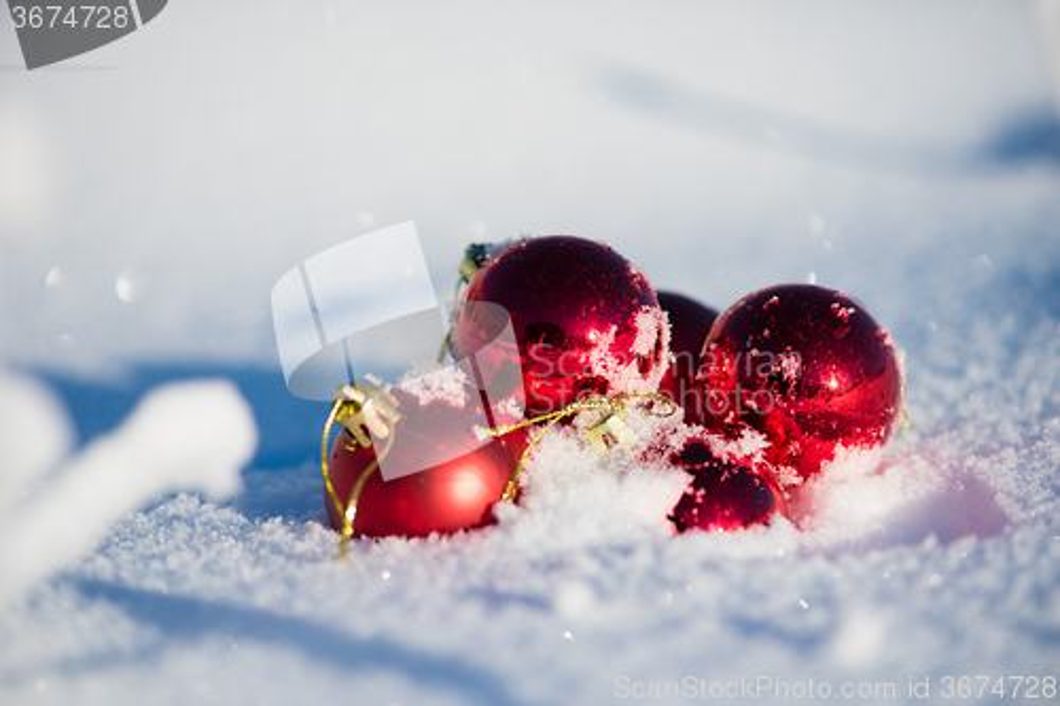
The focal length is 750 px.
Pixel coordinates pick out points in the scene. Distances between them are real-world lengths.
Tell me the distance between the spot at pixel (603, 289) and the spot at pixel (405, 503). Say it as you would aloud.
Three inches.
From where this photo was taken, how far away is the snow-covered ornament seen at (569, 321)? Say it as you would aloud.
Eight inches.
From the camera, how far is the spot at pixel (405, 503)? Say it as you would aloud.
Eight inches.
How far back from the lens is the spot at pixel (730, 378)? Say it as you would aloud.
Nine inches.
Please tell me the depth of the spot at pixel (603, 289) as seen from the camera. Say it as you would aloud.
Nine inches.
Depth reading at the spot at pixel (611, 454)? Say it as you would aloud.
Nine inches.
